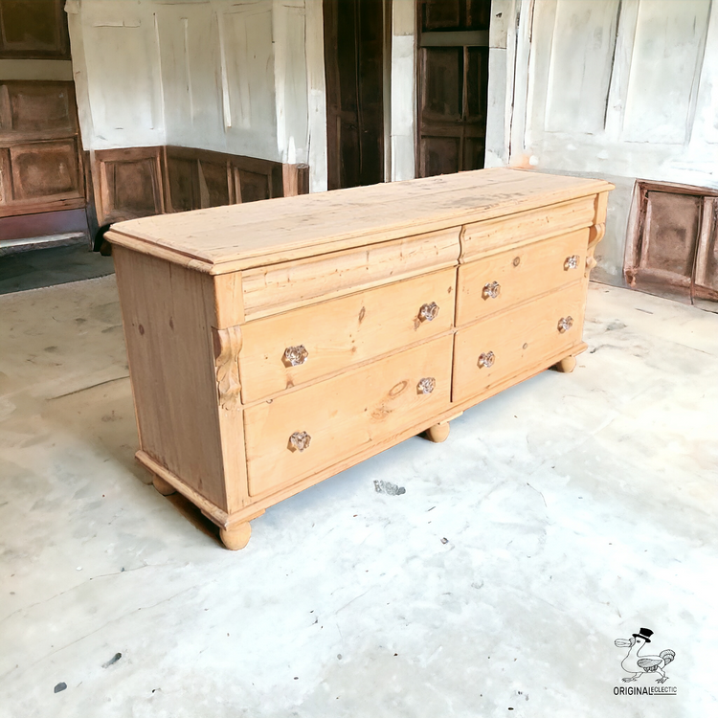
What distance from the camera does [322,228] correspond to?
213cm

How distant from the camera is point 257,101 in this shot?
5.27 metres

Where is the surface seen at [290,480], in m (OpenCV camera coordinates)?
(-0.22, 0.39, 2.21)

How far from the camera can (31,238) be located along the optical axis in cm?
605

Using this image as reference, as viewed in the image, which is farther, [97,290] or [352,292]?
[97,290]

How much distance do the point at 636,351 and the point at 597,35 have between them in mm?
2148

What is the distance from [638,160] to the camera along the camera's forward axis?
439 cm

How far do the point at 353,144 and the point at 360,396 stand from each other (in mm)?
4570

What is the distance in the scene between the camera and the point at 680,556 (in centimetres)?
212

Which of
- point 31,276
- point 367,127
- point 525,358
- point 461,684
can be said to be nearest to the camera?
point 461,684

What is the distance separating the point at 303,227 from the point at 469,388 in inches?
40.4

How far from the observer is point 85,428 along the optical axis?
2.90 metres

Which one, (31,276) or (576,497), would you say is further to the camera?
(31,276)

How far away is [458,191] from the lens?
2.81 metres

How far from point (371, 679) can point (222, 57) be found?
5052 mm

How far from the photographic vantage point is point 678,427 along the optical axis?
290cm

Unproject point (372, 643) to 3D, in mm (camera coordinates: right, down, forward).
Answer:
(36, 744, 1797)

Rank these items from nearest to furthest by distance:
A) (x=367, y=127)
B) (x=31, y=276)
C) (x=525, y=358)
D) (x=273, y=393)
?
(x=273, y=393)
(x=525, y=358)
(x=31, y=276)
(x=367, y=127)

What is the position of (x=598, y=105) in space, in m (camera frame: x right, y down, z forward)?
(1.56, -1.65, 4.48)

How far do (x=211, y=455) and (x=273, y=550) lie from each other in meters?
0.37

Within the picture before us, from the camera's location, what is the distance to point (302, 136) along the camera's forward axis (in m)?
5.20

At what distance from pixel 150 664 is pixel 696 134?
13.3 feet
